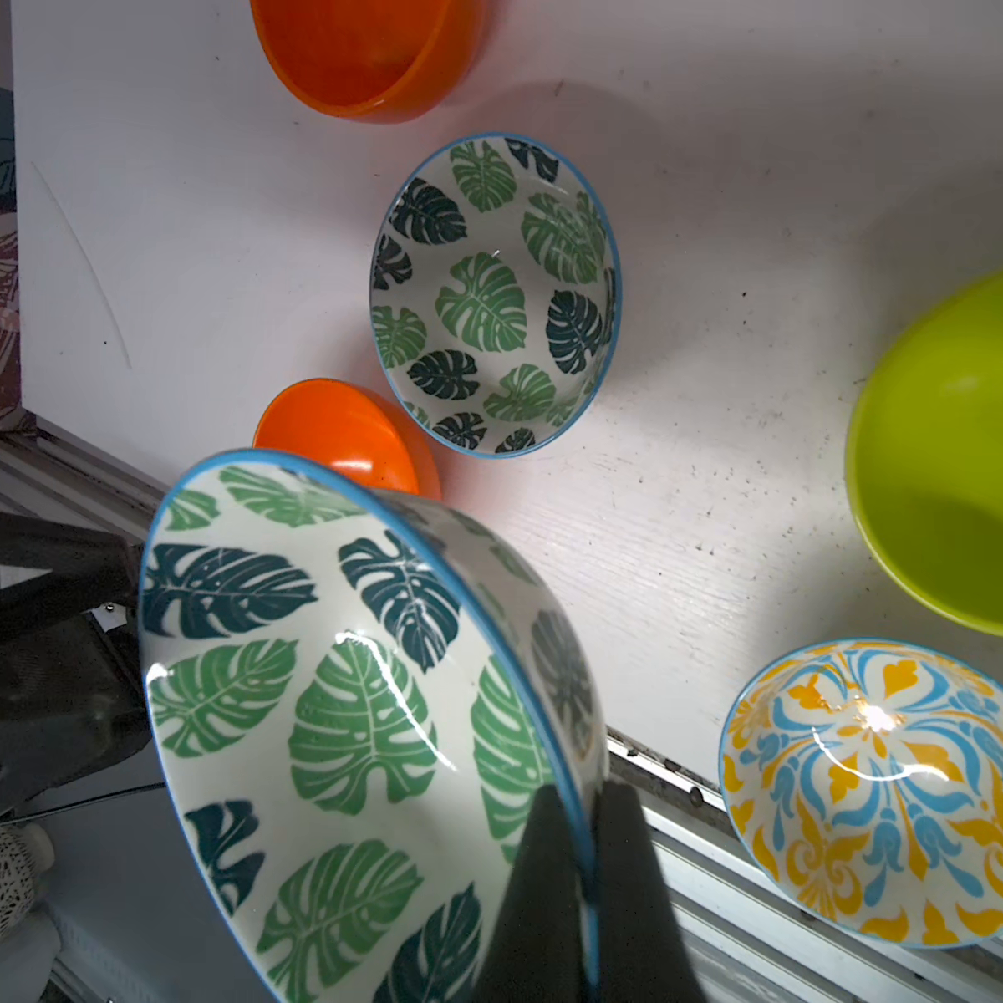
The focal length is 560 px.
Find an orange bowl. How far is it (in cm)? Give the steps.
Location: (366, 60)
Edge pixels: (268, 61), (471, 61)
Apparent size = 471 - 268 = 203 px
Physical size ≈ 8.8 cm
Distance = focal length * physical size / apparent size = 560 * 8.8 / 203 = 24.3 cm
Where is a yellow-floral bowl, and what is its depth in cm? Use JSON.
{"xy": [895, 778], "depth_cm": 26.0}
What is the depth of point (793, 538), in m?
0.26
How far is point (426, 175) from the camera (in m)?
0.22
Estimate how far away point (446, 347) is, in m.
0.26
